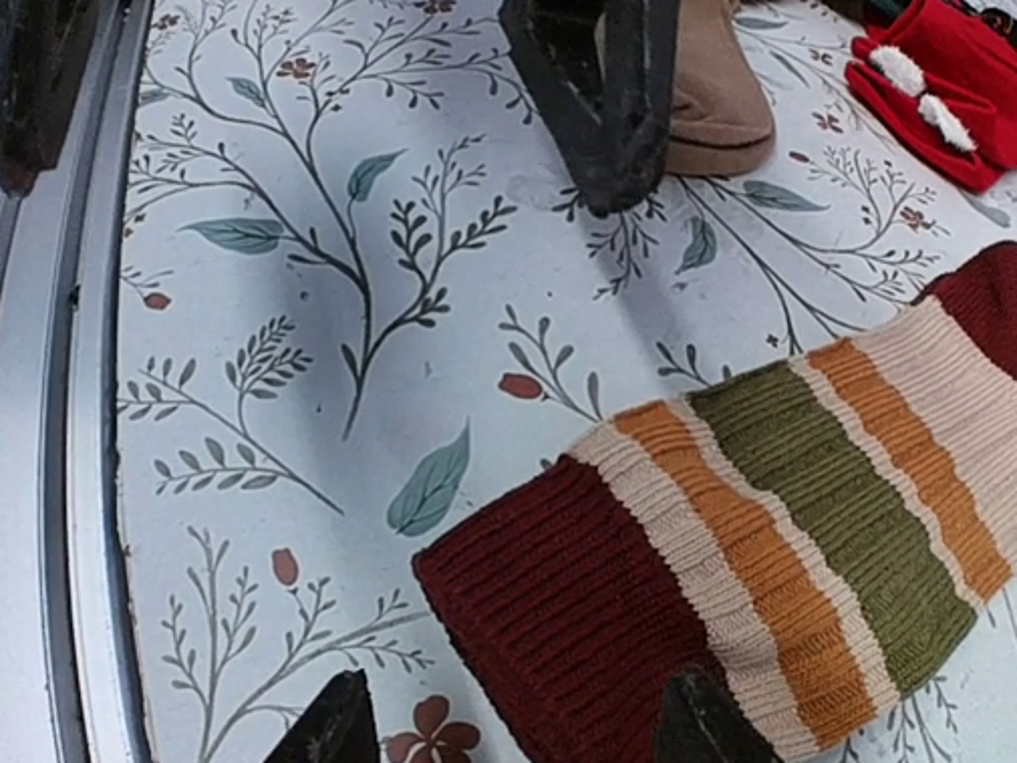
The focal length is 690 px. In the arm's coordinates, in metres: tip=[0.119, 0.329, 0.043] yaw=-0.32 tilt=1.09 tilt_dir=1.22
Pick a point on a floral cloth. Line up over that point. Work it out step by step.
Floral cloth: at (381, 313)
Going straight down, the gripper lands at: (508, 719)
Gap right in the picture ≈ -0.032 m
Gap up in the picture ≈ 0.100 m
Picture right, in the arm's axes = (cos(yaw), sin(yaw)) = (cos(-0.32), sin(-0.32)) = (0.949, -0.315)
Picture up, in the arm's axes = (-sin(yaw), cos(yaw)) = (0.315, 0.949)
Move = gap right * picture right + gap up * picture up = -0.032 * (0.949, -0.315) + 0.100 * (0.315, 0.949) = (0.001, 0.105) m
Target = tip + move = (0.119, 0.329) + (0.001, 0.105) = (0.120, 0.434) m
Distance to move = sqrt(0.001^2 + 0.105^2) = 0.105 m
Lined up before moving (within 0.02 m)? 0.105 >= 0.02, so no
